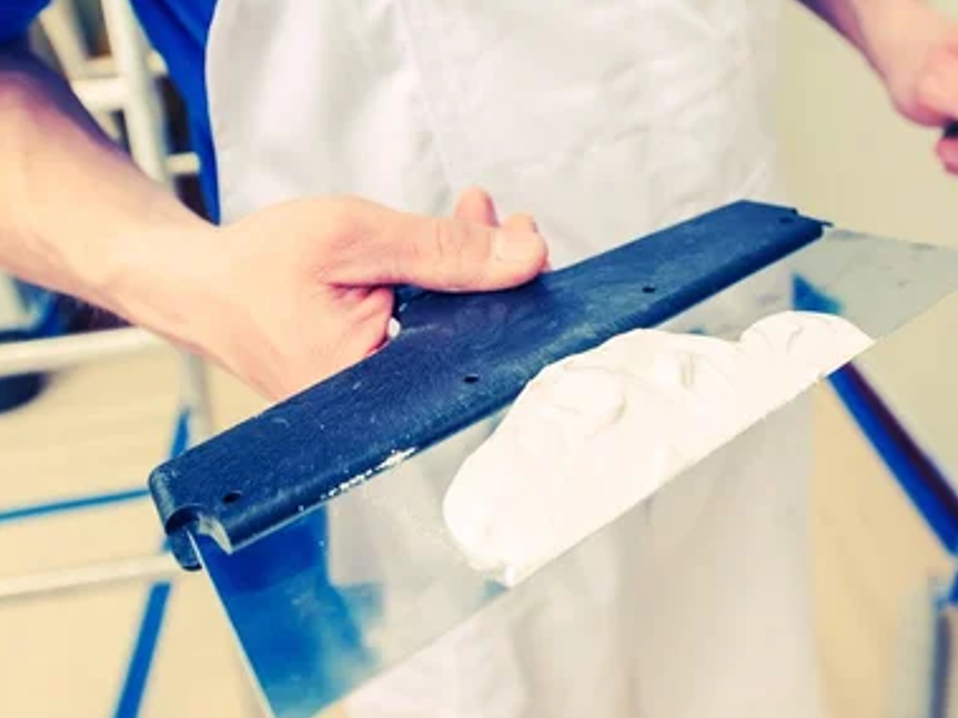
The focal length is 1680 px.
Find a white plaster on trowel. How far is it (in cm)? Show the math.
Location: (625, 433)
Endpoints: (448, 524), (837, 317)
Size in the image = sqrt((837 - 448)^2 + (524 - 317)^2) = 441 px
Real size: about 18.2 cm
Distance = focal length * real size / size in the image = 1680 * 18.2 / 441 = 69.3 cm
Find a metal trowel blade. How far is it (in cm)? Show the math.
Location: (408, 547)
Endpoints: (241, 645), (954, 251)
Size in the image = sqrt((954 - 241)^2 + (645 - 251)^2) = 815 px
Real size: about 32.8 cm
Distance = focal length * real size / size in the image = 1680 * 32.8 / 815 = 67.6 cm
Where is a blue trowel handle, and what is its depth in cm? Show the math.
Location: (453, 375)
Endpoints: (160, 517), (797, 213)
Size in the image = sqrt((797 - 160)^2 + (517 - 213)^2) = 706 px
Real size: about 29.3 cm
Distance = focal length * real size / size in the image = 1680 * 29.3 / 706 = 69.7 cm
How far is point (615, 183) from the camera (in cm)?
86.5
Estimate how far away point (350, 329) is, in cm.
71.9
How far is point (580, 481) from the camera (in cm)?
67.7
